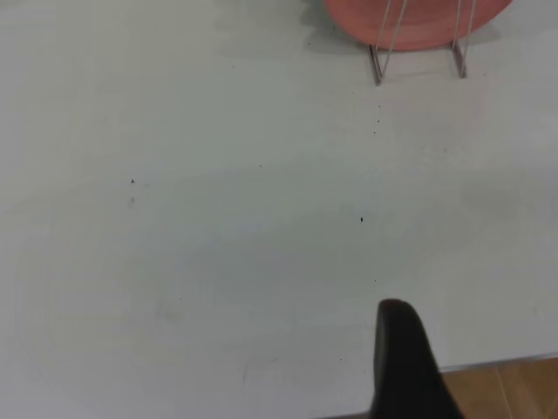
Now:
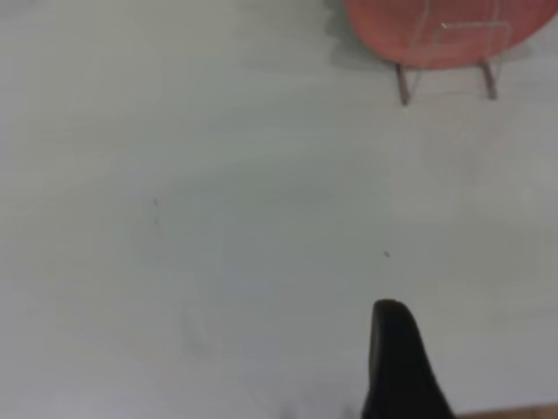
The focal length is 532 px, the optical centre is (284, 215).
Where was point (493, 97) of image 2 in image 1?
[462, 77]
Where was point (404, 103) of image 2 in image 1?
[378, 84]
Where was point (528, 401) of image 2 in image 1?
[511, 358]
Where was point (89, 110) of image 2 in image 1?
[70, 95]
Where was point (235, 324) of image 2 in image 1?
[212, 292]
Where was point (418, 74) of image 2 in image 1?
[390, 56]
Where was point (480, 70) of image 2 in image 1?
[450, 52]
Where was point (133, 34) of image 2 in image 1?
[116, 27]
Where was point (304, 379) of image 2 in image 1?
[283, 343]
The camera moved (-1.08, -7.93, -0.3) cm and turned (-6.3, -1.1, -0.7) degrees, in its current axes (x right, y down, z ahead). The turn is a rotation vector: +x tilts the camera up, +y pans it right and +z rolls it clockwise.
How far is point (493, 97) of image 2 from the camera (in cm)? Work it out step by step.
In image 1: (462, 77)
Lens distortion: small
Corrected for the turn = (462, 77) rotated by (6.3, 1.1, 0.7) degrees = (482, 14)
Disparity in y = 14 − 97 = -83 px
Pixels from centre = 14 − 215 = -201 px
Depth = (focal length × move down − pixels from centre × move ahead) ÷ disparity = (532 × (-7.93) − (-201) × (-0.3)) ÷ (-83) = (-4218.76 − 60.3) ÷ (-83) = -4279.06 ÷ (-83) = 51.6 cm
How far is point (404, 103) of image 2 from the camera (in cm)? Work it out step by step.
In image 1: (378, 84)
Lens distortion: small
Corrected for the turn = (378, 84) rotated by (6.3, 1.1, 0.7) degrees = (394, 21)
Disparity in y = 21 − 103 = -82 px
Pixels from centre = 21 − 215 = -194 px
Depth = (focal length × move down − pixels from centre × move ahead) ÷ disparity = (532 × (-7.93) − (-194) × (-0.3)) ÷ (-82) = (-4218.76 − 58.2) ÷ (-82) = -4276.96 ÷ (-82) = 52.2 cm
